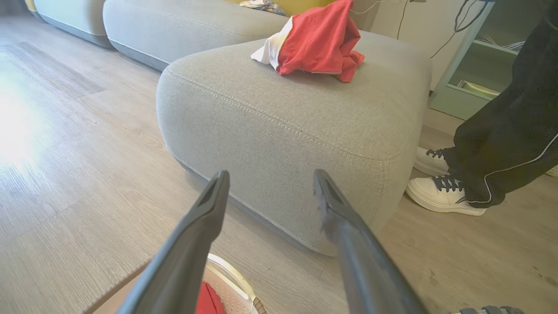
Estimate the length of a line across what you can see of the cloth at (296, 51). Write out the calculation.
True span ≈ 20.1 cm
Edges: (257, 60), (359, 37)
Span in pixels = √((359 − 257)² + (60 − 37)²) = 105 px
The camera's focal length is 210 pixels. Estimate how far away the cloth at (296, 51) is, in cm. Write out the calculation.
Distance = focal length × true span / span in pixels = 210 × 20.1 / 105 = 40.2 cm
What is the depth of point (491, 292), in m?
0.52
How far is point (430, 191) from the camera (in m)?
0.70
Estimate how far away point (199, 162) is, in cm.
50.8
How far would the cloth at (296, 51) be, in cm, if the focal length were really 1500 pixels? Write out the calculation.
Distance = focal length × true span / span in pixels = 1500 × 20.1 / 105 = 287.1 cm
